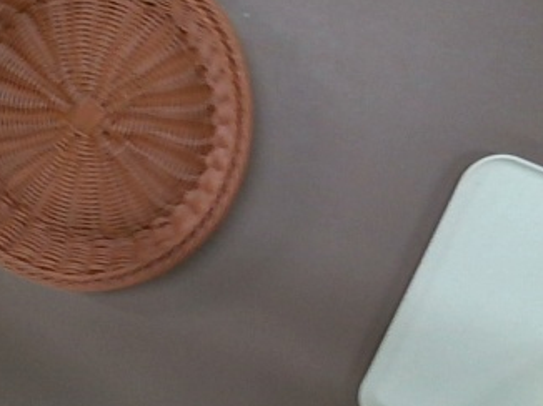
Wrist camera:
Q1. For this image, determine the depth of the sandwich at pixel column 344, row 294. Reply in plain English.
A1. I can't see the sandwich here.

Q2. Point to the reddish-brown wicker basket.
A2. column 82, row 107

